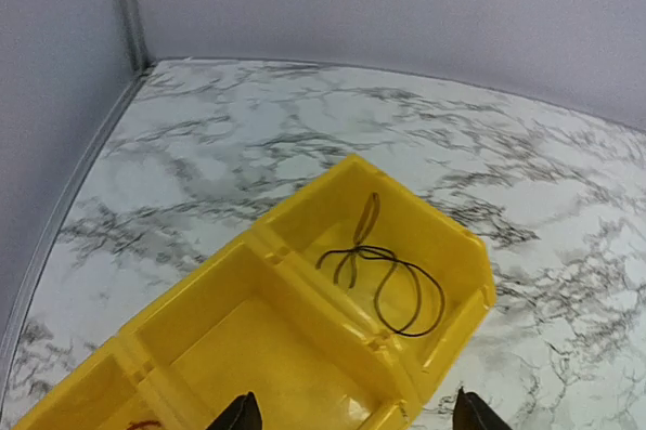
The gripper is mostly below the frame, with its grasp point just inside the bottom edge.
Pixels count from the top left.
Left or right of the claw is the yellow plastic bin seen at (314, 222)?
left
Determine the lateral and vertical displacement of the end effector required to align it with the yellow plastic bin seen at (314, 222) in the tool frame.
left: 3.6 centimetres and down: 4.6 centimetres
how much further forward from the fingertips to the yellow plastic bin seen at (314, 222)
23.2 centimetres
